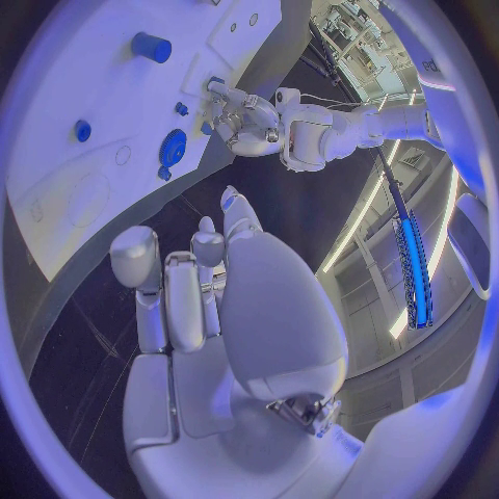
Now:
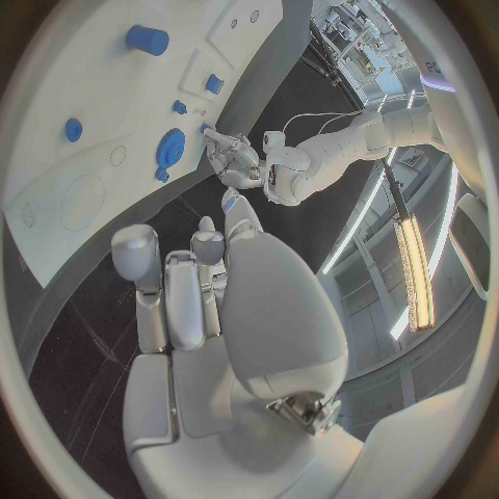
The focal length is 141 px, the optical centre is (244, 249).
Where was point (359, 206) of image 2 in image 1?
[359, 205]
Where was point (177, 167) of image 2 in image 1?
[179, 166]
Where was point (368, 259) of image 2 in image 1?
[368, 258]
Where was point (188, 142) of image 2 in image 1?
[190, 142]
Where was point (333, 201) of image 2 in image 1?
[333, 199]
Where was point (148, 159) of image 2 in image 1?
[151, 158]
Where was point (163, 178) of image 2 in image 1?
[166, 176]
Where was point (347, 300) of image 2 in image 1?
[347, 299]
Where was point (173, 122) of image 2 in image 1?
[175, 123]
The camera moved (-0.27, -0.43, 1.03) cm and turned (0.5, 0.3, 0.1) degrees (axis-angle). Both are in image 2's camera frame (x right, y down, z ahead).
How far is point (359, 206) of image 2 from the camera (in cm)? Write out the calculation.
Match in image 1: (359, 205)
Lens distortion: too large to triangulate
Estimated depth ≈ 256.0 cm
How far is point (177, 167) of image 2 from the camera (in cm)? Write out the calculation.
Match in image 1: (179, 166)
Lens distortion: too large to triangulate
Estimated depth ≈ 27.5 cm
